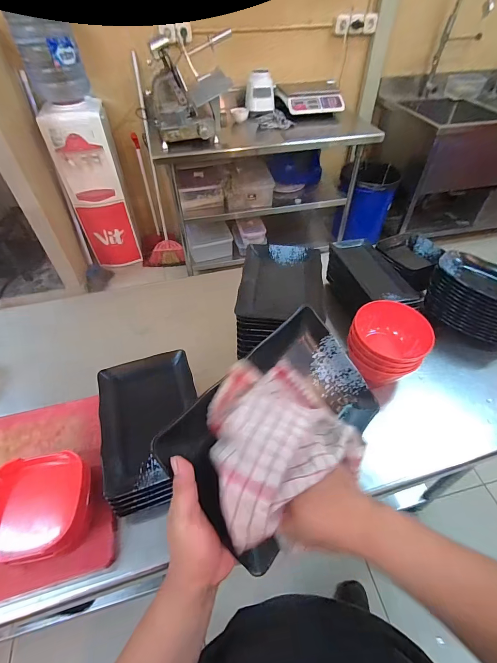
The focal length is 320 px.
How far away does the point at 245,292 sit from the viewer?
649 mm

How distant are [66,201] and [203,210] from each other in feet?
2.752

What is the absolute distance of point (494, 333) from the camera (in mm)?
721

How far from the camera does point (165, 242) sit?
215.1cm

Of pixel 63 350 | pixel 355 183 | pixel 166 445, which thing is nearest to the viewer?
pixel 166 445

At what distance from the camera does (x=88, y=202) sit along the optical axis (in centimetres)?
190.7

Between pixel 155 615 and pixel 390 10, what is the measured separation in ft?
8.469

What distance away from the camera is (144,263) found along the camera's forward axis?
2.208 metres

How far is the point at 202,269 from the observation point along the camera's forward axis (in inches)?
80.32

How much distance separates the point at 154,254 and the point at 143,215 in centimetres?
40.0

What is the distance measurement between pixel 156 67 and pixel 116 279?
1208 millimetres

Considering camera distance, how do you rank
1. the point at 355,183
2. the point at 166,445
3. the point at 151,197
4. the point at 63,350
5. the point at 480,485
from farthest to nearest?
1. the point at 151,197
2. the point at 355,183
3. the point at 480,485
4. the point at 63,350
5. the point at 166,445

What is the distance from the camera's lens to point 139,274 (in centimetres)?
221.5

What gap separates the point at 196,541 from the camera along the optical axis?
0.272 m

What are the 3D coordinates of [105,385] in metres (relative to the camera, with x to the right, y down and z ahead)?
(-0.262, 0.098, 0.589)

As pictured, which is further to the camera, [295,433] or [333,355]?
[333,355]

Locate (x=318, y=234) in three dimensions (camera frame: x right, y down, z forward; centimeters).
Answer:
(54.5, -74.8, 248.0)

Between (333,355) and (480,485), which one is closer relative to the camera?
(333,355)

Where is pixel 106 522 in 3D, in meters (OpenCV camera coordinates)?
(-0.222, 0.299, 0.501)

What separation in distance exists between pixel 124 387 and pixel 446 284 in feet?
2.426

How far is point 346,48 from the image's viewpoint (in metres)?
1.811

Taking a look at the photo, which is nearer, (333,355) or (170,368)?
(333,355)

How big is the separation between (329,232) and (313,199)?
378 mm
